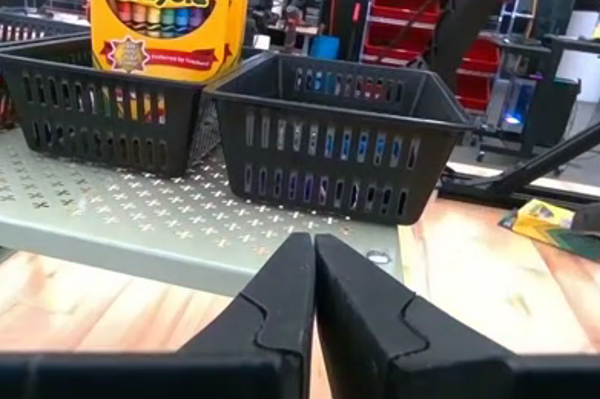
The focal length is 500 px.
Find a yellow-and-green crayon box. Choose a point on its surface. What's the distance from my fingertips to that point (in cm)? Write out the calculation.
Where the fingertips would meet: at (315, 260), depth: about 11.0 cm
Yellow-and-green crayon box: at (168, 16), depth: about 26.7 cm
Forward = object depth - fingertip depth = 26.7 - 11.0 = 15.7 cm
Right of the fingertips: about -6.5 cm
Down from the fingertips: about -10.4 cm
Total distance = sqrt(forward^2 + right^2 + down^2) = sqrt(15.7^2 + (-6.5)^2 + (-10.4)^2) = 19.9 cm
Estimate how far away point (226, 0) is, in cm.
27.2
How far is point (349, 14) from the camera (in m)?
4.13
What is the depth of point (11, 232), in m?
0.20
